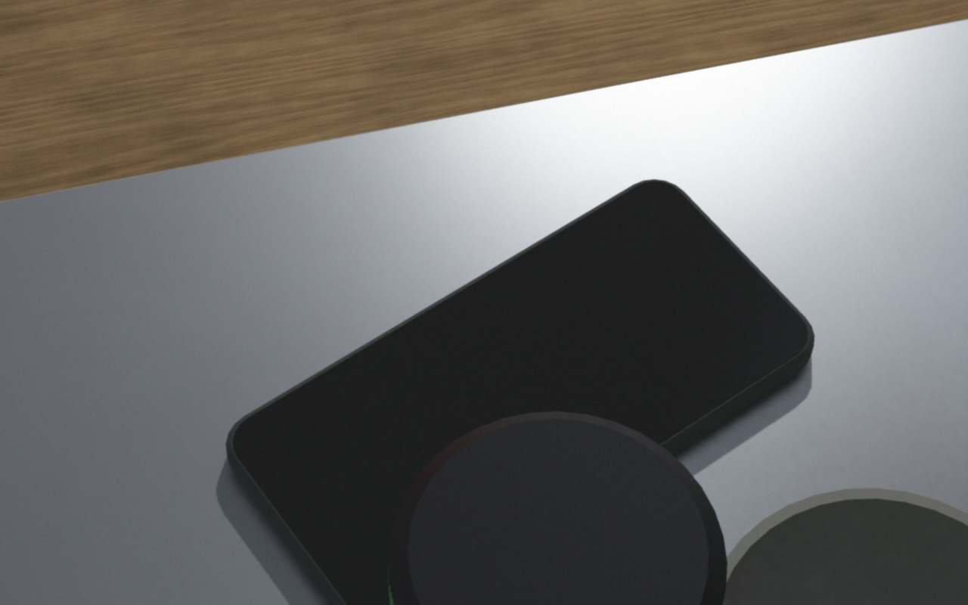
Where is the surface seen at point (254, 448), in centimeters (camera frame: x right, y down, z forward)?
(-6.0, 3.9, 52.5)

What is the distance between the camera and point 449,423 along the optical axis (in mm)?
530

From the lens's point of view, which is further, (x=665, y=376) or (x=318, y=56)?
(x=318, y=56)

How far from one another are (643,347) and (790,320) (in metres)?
0.042

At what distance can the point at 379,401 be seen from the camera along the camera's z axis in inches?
20.99

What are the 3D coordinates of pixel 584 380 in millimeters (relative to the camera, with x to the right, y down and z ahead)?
(27, 21, 537)

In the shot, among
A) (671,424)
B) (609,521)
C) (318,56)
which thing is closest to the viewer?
(609,521)

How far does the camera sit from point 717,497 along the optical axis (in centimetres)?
52.7

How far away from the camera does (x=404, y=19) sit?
144.6 centimetres

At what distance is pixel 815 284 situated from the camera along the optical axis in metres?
0.565

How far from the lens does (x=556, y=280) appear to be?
555 mm

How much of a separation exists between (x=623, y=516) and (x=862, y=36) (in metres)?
1.107

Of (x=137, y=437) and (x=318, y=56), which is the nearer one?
(x=137, y=437)

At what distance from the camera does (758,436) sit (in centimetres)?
53.8

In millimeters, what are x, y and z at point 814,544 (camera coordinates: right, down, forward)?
(84, 61, 506)

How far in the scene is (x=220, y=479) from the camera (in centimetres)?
52.9

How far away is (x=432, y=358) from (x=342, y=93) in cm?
88.6

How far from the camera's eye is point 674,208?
569 millimetres

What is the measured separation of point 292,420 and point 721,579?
17.6 cm

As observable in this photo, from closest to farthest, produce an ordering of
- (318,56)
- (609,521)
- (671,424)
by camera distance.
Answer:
(609,521) < (671,424) < (318,56)

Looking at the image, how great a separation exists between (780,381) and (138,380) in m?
0.175

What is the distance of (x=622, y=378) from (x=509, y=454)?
14.7cm
